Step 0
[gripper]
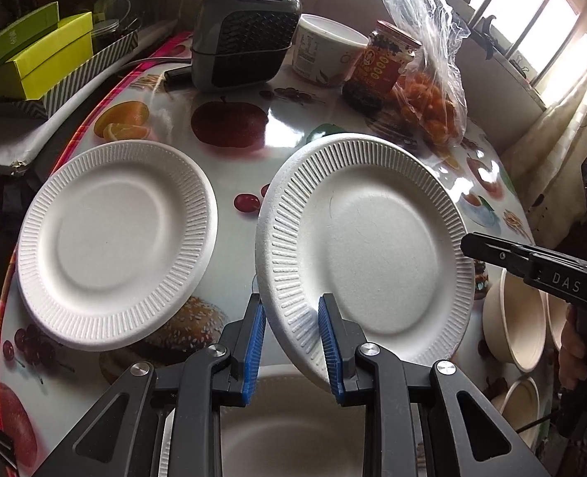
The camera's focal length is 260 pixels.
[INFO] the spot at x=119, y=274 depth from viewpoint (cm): 14.1
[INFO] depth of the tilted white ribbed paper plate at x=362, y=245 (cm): 15.0
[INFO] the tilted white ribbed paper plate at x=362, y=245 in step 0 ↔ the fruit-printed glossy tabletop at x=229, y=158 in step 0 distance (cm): 14.1
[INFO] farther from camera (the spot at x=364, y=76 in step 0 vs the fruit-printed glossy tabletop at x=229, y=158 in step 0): spot at x=364, y=76 in step 0
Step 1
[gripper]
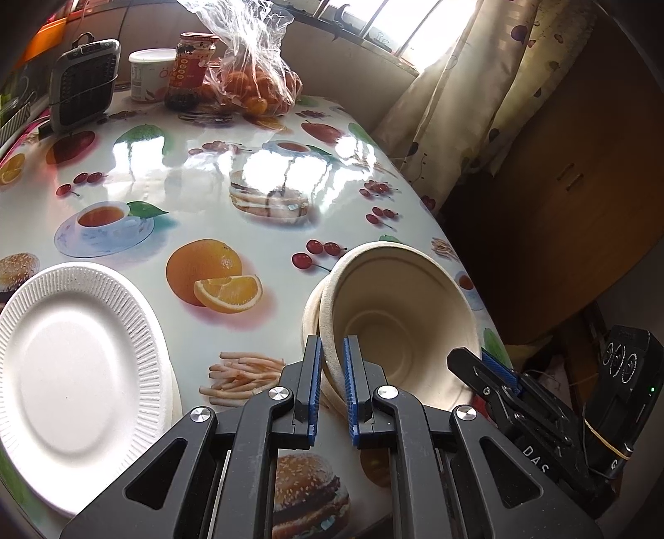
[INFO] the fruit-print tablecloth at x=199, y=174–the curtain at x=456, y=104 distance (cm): 57.1
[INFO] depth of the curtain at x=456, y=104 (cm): 44.3
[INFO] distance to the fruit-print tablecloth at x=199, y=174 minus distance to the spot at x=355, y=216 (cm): -7.9
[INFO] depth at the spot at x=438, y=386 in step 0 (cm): 5.7
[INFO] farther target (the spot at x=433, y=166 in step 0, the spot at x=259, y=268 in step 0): spot at x=433, y=166 in step 0
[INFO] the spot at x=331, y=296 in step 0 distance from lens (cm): 11.7
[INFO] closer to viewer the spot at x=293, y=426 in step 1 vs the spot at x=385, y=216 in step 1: spot at x=293, y=426 in step 1
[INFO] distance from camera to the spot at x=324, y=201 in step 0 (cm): 14.6
